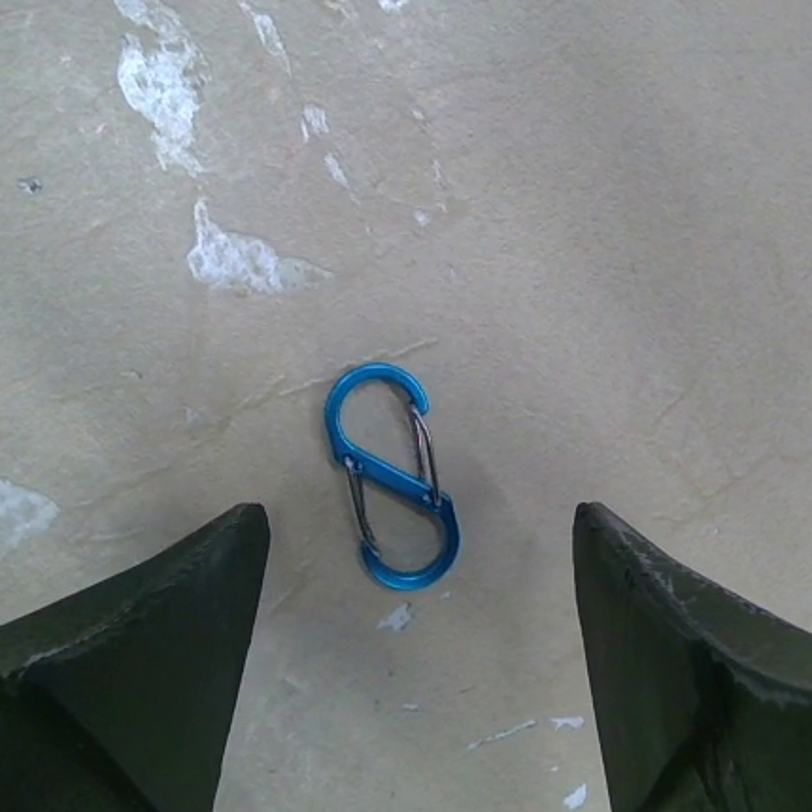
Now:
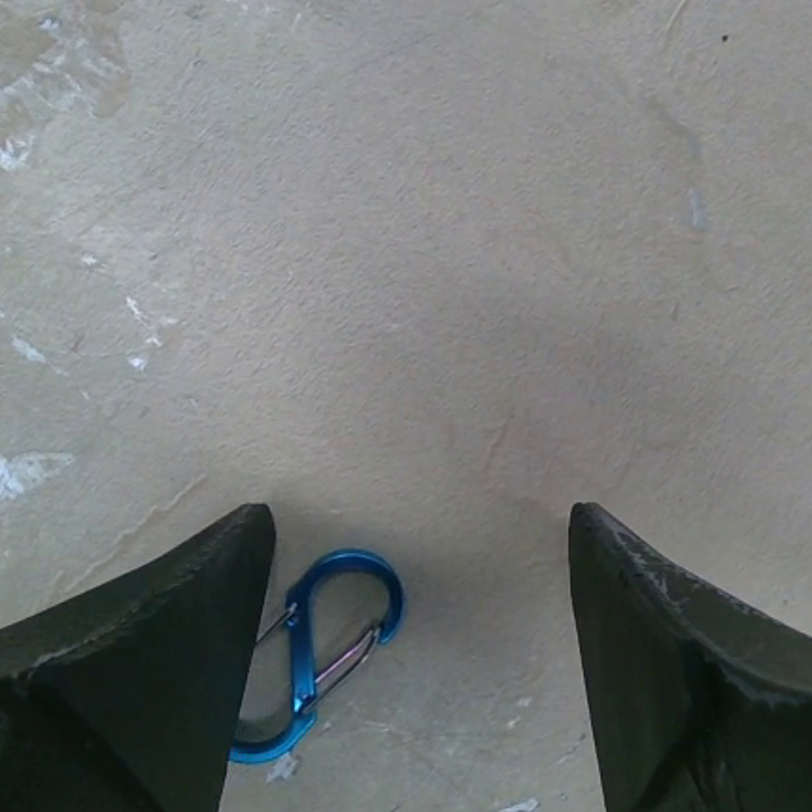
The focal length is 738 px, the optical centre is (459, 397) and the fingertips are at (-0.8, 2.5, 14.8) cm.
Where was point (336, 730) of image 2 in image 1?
[451, 601]
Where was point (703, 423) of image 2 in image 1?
out of view
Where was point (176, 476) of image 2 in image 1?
[412, 330]
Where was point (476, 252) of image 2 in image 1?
[717, 242]
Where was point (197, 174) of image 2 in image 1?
[532, 81]
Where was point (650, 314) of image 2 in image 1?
out of view
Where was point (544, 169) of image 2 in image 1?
[790, 197]
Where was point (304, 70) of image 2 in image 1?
[648, 34]
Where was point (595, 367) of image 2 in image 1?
[766, 373]
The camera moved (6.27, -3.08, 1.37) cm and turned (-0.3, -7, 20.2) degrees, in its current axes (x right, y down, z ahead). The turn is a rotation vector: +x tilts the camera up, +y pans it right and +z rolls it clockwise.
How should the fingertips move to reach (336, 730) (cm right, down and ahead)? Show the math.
Same point in image 1: (451, 601)
Lens distortion: small
Without the rotation = (451, 601) rotated by (0.3, 7, -20.2) degrees = (611, 574)
Shift in x = 611 - 336 = 275 px
Pixels from centre = 611 - 459 = 152 px
Depth = (focal length × move right - pixels from centre × move ahead) / shift = (738 × 6.27 - 152 × 1.37) / 275 = (4627.26 - 208.24) / 275 = 4419.02 / 275 = 16.1 cm
Right of the camera = (x - centre x) × depth / focal length = (336 - 459) × 16.1 / 738 = -2.7 cm
Down from the camera = (y - centre y) × depth / focal length = (730 - 397) × 16.1 / 738 = 7.3 cm
From the fingertips = (right, down, depth) - fingertips = (-2.7, 7.3, 16.1) - (-0.8, 2.5, 14.8) = (-1.9, 4.8, 1.3) cm
Between the fingers? no
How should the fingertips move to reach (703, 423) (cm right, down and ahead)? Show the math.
Same point in image 1: out of view, so can't triangulate
Depth ≈ 16.6 cm
Right of the camera = (x - centre x) × depth / focal length = (703 - 459) × 16.6 / 738 = 5.5 cm
Down from the camera = (y - centre y) × depth / focal length = (423 - 397) × 16.6 / 738 = 0.6 cm
From the fingertips = (right, down, depth) - fingertips = (5.5, 0.6, 16.6) - (-0.8, 2.5, 14.8) = (6.3, -1.9, 1.8) cm
Between the fingers? no
